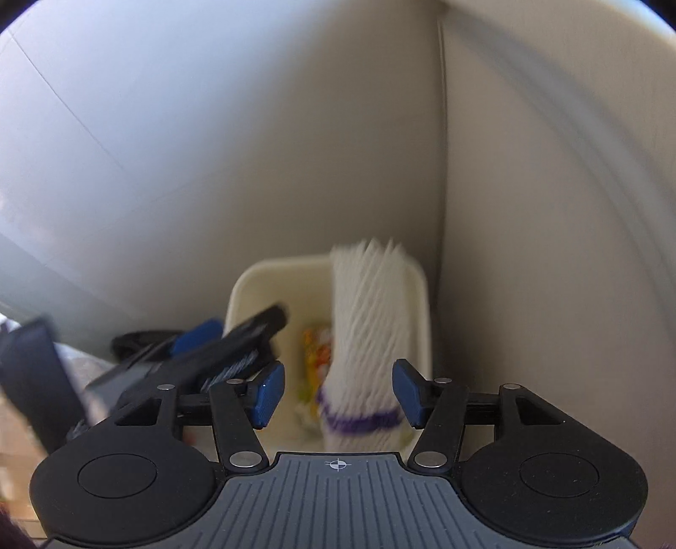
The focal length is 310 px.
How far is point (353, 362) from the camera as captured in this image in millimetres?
255

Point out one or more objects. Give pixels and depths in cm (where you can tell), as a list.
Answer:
- bin (249, 280): 35.3 cm
- white foam fruit net (369, 338)

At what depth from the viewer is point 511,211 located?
0.652 feet

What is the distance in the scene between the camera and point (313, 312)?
1.419 feet

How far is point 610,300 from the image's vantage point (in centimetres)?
10.5

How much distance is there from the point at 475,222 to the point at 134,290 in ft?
1.73

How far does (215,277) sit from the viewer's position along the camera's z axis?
47.1 centimetres

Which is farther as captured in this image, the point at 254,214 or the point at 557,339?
the point at 254,214

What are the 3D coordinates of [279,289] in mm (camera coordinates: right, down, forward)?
(-74, -5, 384)

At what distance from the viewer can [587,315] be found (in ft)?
0.42

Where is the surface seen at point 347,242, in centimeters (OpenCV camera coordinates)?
(0.9, -7.1, 43.6)

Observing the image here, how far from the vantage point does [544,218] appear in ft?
0.51

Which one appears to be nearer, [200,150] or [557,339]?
[557,339]

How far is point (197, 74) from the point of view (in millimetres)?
191

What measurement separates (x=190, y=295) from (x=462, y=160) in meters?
0.47

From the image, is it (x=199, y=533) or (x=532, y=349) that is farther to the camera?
(x=532, y=349)

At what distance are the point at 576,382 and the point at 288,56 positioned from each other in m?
0.30

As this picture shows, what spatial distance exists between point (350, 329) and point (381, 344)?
29mm
